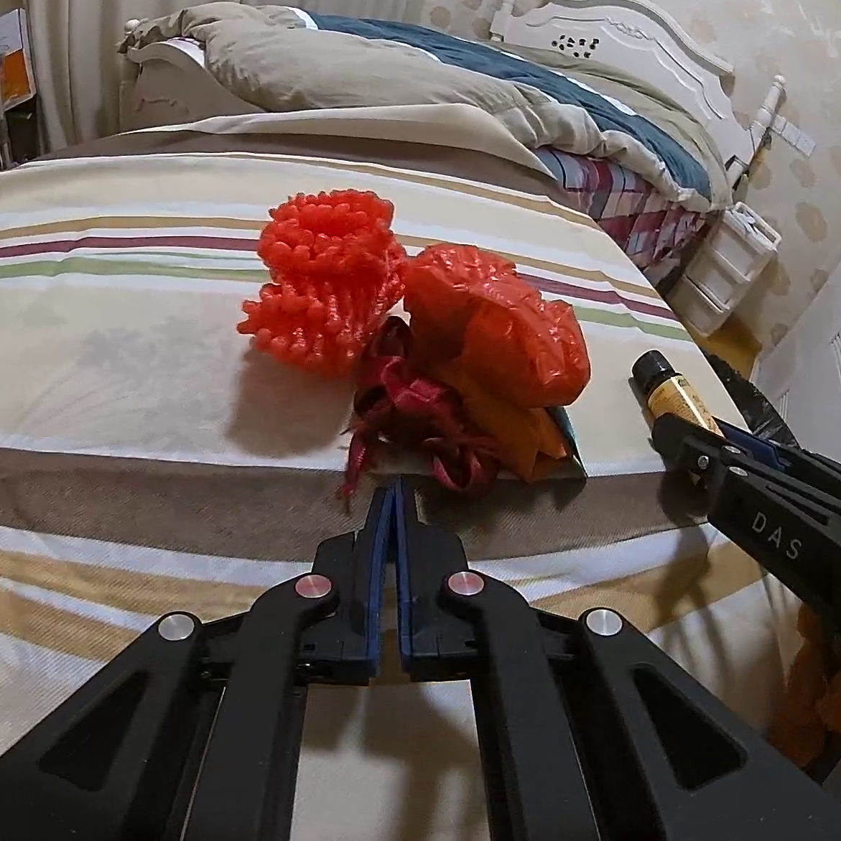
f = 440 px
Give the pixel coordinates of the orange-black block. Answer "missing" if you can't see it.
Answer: missing
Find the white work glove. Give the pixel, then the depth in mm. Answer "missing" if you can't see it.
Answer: missing
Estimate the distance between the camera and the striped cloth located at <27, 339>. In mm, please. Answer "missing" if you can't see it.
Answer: 135 mm
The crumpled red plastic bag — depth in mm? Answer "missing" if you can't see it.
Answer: 123 mm
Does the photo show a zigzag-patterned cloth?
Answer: Nope
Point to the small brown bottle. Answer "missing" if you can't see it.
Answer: <670, 393>
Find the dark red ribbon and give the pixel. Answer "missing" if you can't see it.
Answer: <422, 411>
